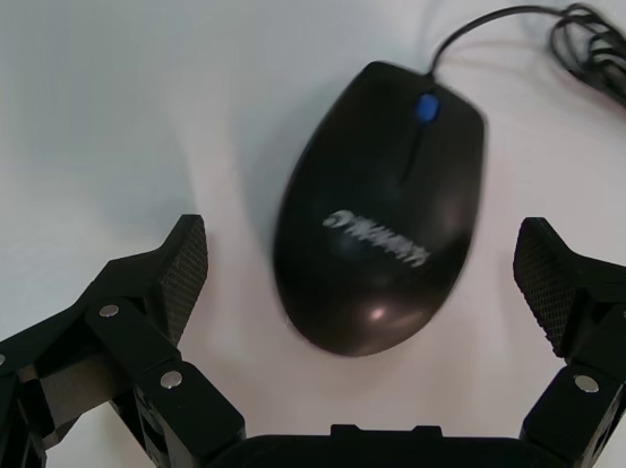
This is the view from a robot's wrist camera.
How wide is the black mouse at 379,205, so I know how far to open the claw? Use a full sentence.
Width-wise, the black mouse at 379,205 comes in at 0.056 metres.

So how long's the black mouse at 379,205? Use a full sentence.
The longest visible dimension of the black mouse at 379,205 is 0.095 metres.

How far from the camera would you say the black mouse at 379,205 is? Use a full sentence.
In camera coordinates, the black mouse at 379,205 has a depth of 0.139 metres.

